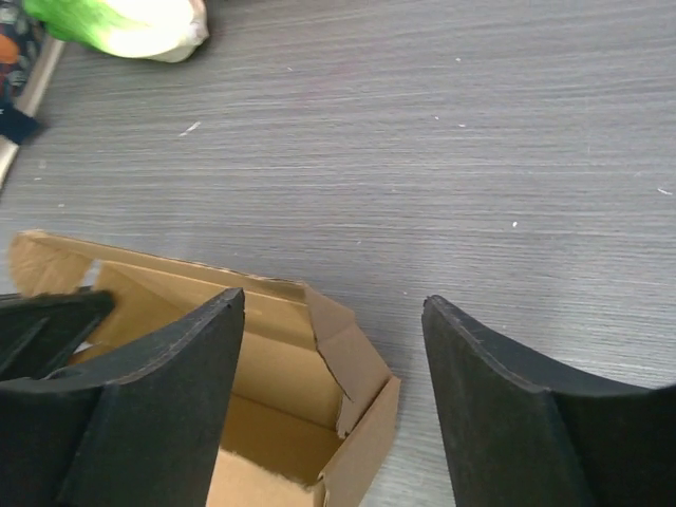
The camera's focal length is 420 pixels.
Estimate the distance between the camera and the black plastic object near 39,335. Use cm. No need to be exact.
23
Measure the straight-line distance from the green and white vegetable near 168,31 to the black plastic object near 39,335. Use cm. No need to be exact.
29
